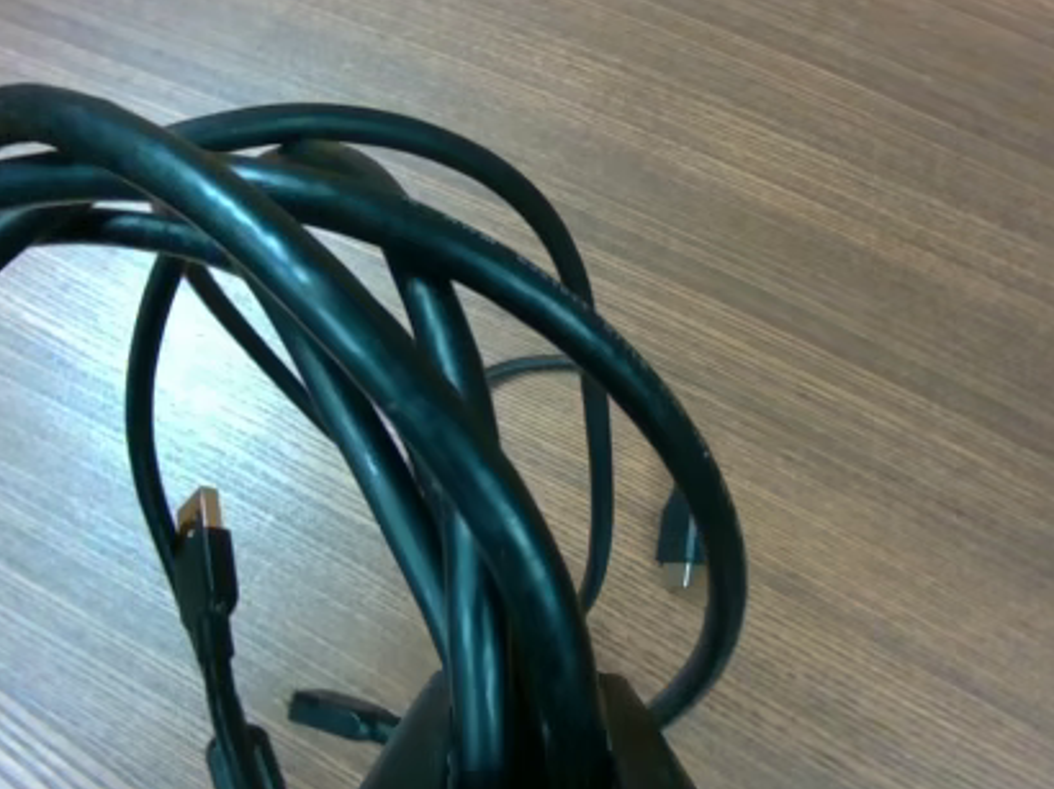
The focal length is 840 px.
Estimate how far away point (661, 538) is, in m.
0.324
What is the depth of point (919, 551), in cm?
32.2
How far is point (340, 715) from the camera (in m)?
0.306
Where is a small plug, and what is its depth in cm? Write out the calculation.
Pixel: (679, 553)
Edges: (664, 506), (691, 586)
Span in pixels = sqrt((691 - 664)^2 + (586 - 506)^2) = 84 px
Real span: about 3.2 cm
Distance from the camera = focal length * real span / span in pixels = 840 * 3.2 / 84 = 32.0 cm
